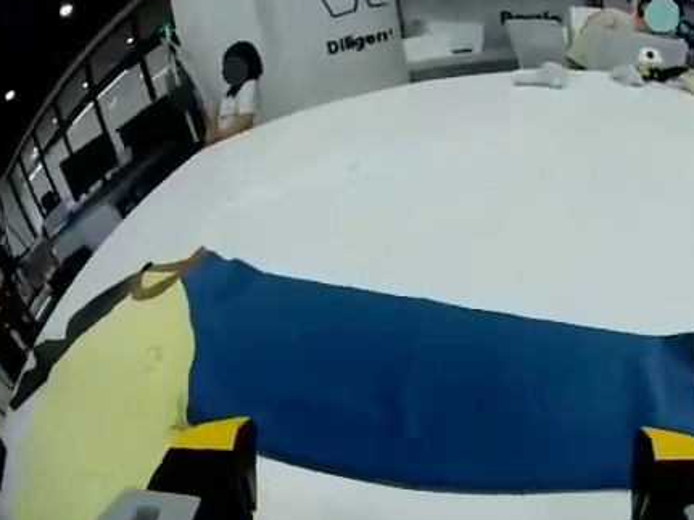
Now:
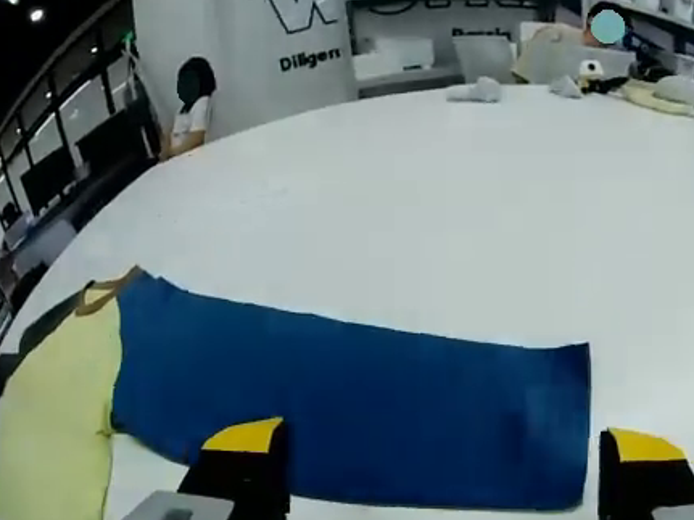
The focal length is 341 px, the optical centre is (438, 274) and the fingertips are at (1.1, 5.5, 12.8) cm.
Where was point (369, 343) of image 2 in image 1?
[472, 327]
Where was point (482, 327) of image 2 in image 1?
[576, 311]
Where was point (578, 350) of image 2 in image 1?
[689, 338]
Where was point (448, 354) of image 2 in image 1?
[557, 340]
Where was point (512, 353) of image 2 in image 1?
[624, 339]
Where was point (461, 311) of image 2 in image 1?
[545, 295]
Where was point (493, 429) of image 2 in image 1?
[605, 414]
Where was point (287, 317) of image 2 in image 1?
[384, 300]
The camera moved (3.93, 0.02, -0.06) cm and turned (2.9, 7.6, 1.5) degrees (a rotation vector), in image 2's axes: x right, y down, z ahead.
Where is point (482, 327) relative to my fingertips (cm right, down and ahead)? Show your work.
Same point in image 1: (576, 311)
Lens distortion: too large to triangulate
Estimated depth ≈ 19.8 cm
Right of the camera = (x - centre x) · depth / focal length = (482 - 438) · 19.8 / 341 = 2.6 cm
Down from the camera = (y - centre y) · depth / focal length = (327 - 274) · 19.8 / 341 = 3.1 cm
Offset = (right, down, depth) - fingertips = (2.6, 3.1, 19.8) - (1.1, 5.5, 12.8) = (1.5, -2.4, 7.0) cm
If I closed now, would that point be between the fingertips? no
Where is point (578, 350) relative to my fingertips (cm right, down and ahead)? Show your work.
Same point in image 1: (689, 338)
Lens distortion: too large to triangulate
Estimated depth ≈ 17.4 cm
Right of the camera ≈ 7.8 cm
Down from the camera ≈ 4.2 cm
Offset = (right, down, depth) - fingertips = (7.8, 4.2, 17.4) - (1.1, 5.5, 12.8) = (6.7, -1.3, 4.6) cm
If I closed now, would that point be between the fingertips? no
